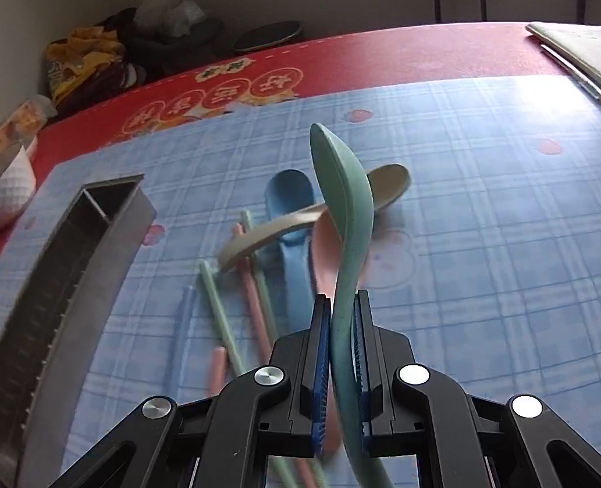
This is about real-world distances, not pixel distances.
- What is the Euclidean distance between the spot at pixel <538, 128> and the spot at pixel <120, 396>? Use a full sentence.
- From the spot at pixel <538, 128> to the spot at pixel <120, 396> it is 0.40 meters.
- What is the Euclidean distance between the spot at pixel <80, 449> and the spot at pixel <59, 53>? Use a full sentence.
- From the spot at pixel <80, 449> to the spot at pixel <59, 53> it is 1.10 meters.
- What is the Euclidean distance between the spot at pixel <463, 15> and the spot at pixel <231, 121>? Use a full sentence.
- From the spot at pixel <463, 15> to the spot at pixel <231, 121> it is 1.05 meters.
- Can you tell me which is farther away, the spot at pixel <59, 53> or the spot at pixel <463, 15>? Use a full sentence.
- Measured from the camera, the farther of the spot at pixel <59, 53> and the spot at pixel <463, 15> is the spot at pixel <463, 15>.
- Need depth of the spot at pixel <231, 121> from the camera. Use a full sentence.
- The picture puts the spot at pixel <231, 121> at a depth of 0.39 meters.
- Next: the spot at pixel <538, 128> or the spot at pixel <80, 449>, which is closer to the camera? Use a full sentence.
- Weighing the spot at pixel <538, 128> against the spot at pixel <80, 449> for camera distance, the nearer is the spot at pixel <80, 449>.
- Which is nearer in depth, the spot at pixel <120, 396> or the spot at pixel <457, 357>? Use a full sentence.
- Comparing the spot at pixel <120, 396> with the spot at pixel <457, 357>, the nearer to the camera is the spot at pixel <457, 357>.
